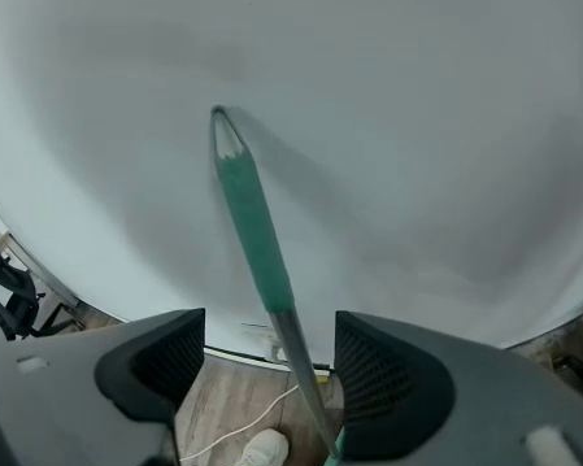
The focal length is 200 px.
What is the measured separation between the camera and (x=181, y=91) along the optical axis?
0.076m

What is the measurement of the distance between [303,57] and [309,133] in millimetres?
35

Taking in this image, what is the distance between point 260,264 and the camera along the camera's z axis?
9.8cm

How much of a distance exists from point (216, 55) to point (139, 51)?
0.047 meters

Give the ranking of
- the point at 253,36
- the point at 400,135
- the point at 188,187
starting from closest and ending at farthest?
1. the point at 253,36
2. the point at 400,135
3. the point at 188,187

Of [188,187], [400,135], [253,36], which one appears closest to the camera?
[253,36]

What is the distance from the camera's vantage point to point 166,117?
0.084 m

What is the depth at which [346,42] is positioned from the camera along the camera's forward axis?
0.199 feet

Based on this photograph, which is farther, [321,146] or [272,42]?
[321,146]

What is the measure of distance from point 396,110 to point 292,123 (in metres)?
0.050

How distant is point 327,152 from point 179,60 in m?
0.089

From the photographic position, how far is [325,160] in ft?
0.319

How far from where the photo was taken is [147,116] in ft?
0.272

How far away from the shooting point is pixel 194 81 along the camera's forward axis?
0.073 meters

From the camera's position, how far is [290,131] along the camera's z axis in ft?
0.292

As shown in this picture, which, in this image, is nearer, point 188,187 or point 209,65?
point 209,65

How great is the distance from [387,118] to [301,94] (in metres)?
0.042

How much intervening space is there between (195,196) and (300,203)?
0.069 meters

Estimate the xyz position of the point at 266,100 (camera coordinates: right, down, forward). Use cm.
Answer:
(-1.0, -6.2, 8.0)

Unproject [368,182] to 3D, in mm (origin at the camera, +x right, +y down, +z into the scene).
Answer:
(42, -27, 103)

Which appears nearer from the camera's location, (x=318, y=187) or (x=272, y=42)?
(x=272, y=42)

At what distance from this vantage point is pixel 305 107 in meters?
0.081

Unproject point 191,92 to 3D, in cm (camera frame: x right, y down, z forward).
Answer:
(-4.9, -7.0, 7.6)
